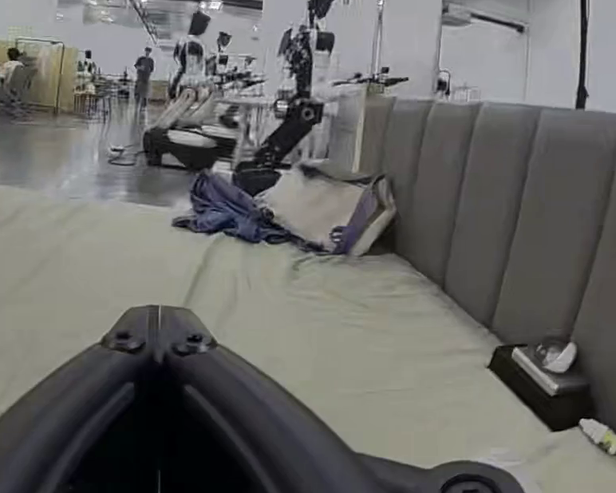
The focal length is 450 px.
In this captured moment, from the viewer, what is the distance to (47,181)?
2981mm

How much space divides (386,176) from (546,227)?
18.95 inches

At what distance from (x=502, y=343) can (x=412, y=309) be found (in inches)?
6.39

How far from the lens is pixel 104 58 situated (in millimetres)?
6389

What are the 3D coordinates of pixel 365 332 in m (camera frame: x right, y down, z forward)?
(0.089, 0.128, 0.681)

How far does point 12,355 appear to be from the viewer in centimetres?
43.0

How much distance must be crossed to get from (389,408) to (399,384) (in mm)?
54

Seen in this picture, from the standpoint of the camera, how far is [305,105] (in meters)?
2.764

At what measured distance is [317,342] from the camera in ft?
2.076

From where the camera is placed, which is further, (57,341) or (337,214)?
(337,214)

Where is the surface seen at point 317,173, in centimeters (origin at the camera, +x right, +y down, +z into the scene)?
(2.7, -17.7, 113.3)

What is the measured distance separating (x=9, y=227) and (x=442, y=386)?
80.9 centimetres

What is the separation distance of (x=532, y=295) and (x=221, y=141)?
4.297m

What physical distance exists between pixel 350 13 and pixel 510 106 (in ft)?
12.291

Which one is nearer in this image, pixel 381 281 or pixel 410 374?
pixel 410 374

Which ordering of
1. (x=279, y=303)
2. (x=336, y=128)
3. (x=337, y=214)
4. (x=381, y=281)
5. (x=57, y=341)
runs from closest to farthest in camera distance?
(x=57, y=341) → (x=279, y=303) → (x=381, y=281) → (x=337, y=214) → (x=336, y=128)

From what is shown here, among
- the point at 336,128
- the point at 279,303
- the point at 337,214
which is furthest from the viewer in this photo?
the point at 336,128

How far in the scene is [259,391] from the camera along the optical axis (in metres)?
0.086

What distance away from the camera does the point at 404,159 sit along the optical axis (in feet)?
3.289

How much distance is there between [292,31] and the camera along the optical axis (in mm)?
2691

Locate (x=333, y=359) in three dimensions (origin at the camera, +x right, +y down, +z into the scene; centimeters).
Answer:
(3.8, 14.7, 59.8)

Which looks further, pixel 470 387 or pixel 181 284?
pixel 181 284

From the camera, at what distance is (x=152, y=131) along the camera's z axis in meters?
4.074
